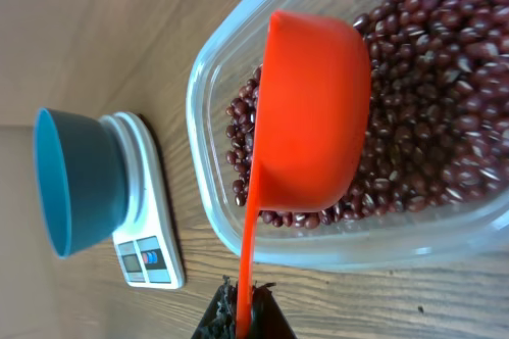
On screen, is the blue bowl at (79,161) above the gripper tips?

Yes.

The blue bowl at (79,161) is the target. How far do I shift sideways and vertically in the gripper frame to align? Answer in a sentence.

In the gripper's own frame, pointing the fingers straight at the blue bowl at (79,161) calls for a shift of 0.167 m left and 0.042 m down.

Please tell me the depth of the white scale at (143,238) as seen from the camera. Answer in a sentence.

The photo places the white scale at a depth of 0.391 m.

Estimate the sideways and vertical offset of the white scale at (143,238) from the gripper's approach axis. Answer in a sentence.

Aligning the claw with the white scale at (143,238) in the gripper's own frame takes 0.131 m left and 0.151 m down.

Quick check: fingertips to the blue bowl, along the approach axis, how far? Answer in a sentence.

For the fingertips to be even with the blue bowl, the arm must advance 0.221 m.

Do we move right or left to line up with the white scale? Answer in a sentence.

In the photo, the white scale is found to the left of the gripper.

